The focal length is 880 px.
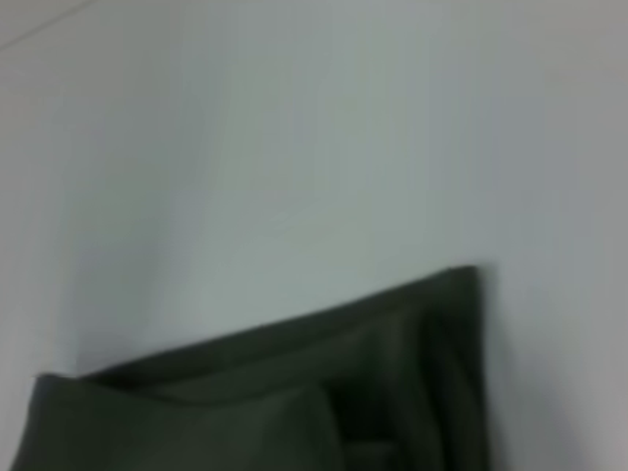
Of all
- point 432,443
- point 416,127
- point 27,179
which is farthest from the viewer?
point 27,179

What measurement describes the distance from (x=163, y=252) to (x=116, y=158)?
3.46 inches

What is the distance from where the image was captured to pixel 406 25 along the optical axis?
41.0 cm

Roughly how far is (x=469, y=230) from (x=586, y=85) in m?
0.069

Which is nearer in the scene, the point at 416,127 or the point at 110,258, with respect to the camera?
the point at 416,127

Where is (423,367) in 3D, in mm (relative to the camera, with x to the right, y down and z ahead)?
(42, 51, 343)

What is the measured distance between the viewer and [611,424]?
29.8 cm

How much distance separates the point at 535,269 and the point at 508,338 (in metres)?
0.027

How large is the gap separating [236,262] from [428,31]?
5.57 inches

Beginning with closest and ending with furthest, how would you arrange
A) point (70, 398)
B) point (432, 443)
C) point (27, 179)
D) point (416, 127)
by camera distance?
point (432, 443), point (416, 127), point (70, 398), point (27, 179)

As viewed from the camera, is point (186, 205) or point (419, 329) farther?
point (186, 205)

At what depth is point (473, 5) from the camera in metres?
0.388

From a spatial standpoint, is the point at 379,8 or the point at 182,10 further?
the point at 182,10

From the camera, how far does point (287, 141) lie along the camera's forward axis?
1.445 ft

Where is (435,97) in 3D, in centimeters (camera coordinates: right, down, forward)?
(5.2, -5.9, 38.7)

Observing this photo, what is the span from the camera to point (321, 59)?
0.442 meters

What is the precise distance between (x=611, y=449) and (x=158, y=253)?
0.268 metres

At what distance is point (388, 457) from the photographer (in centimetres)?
33.0

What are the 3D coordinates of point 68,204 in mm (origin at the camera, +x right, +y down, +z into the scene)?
(-157, -20, 560)

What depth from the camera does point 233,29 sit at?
0.496m

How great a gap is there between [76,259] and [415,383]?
0.893ft

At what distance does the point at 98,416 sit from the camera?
0.453m

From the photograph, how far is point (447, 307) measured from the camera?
0.347 m
